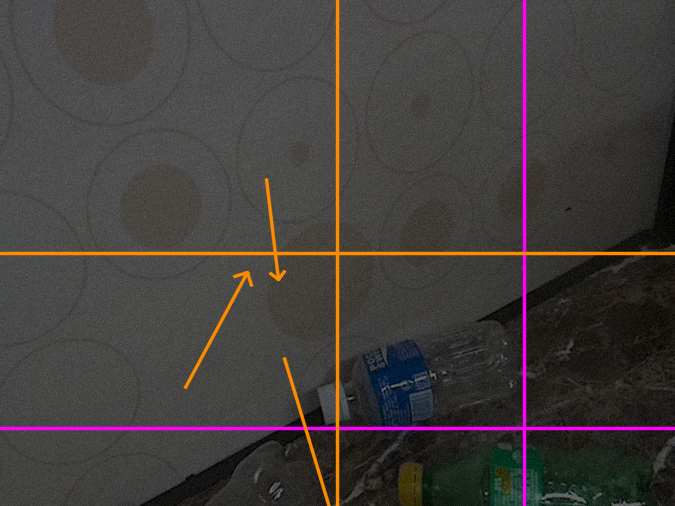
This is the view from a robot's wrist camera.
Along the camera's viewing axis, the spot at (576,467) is 38.6 centimeters out.
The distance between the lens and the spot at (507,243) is 63.3 centimeters.
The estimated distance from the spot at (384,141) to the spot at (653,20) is 29.7 centimeters.
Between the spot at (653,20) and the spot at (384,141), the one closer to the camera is the spot at (384,141).
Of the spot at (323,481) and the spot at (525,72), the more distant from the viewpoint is the spot at (525,72).
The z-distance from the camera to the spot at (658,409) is 48.9 centimeters.
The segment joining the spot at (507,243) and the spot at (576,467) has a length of 28.2 centimeters.
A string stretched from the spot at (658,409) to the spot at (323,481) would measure 27.2 centimeters.
